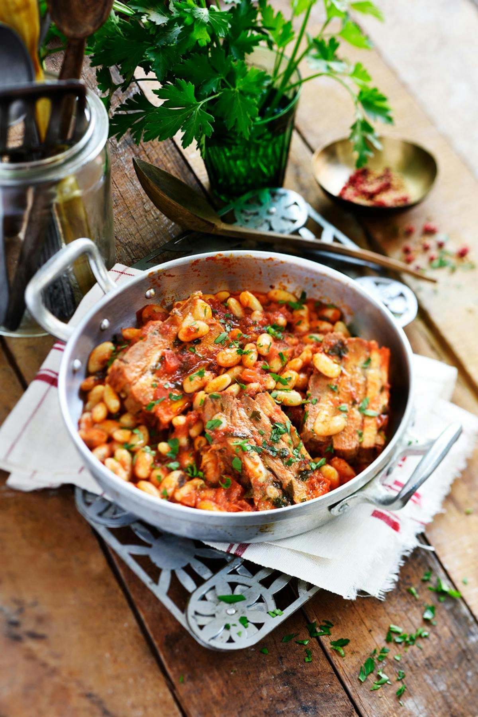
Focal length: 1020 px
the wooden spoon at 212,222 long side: 256 mm
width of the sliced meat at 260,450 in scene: 54 mm
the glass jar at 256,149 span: 139 mm
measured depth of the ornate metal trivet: 749 mm
